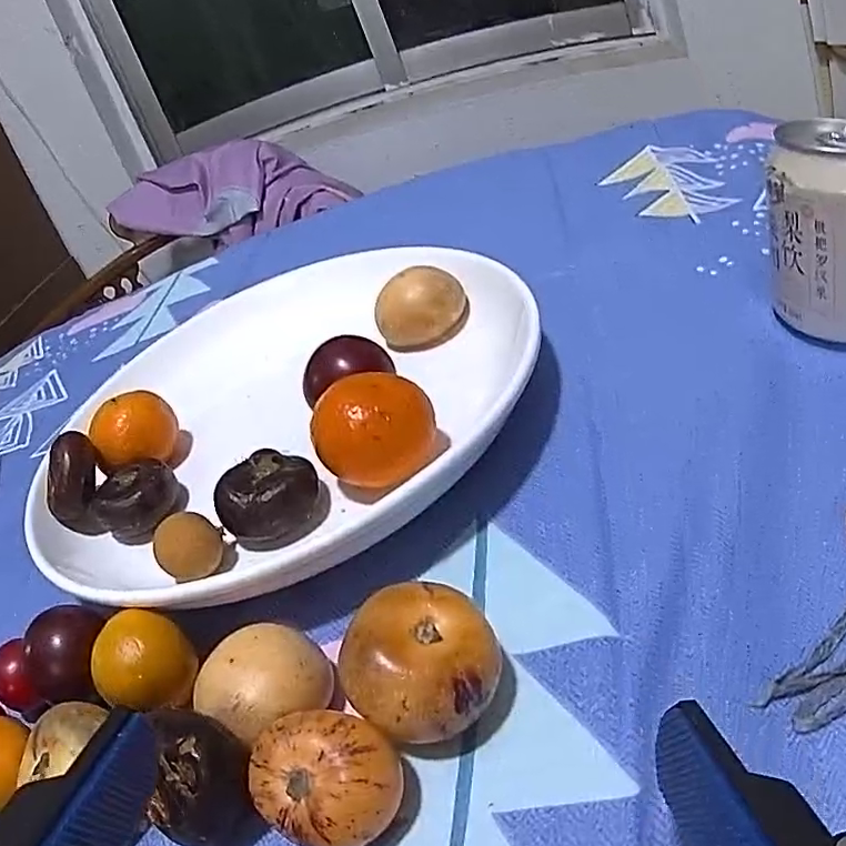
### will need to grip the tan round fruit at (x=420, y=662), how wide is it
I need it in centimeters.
Maybe 4.2 cm.

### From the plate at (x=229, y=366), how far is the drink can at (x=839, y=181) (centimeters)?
About 32.9 cm.

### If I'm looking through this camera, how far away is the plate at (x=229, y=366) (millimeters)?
383 mm or so.

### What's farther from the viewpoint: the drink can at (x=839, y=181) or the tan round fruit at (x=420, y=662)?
My answer is the drink can.

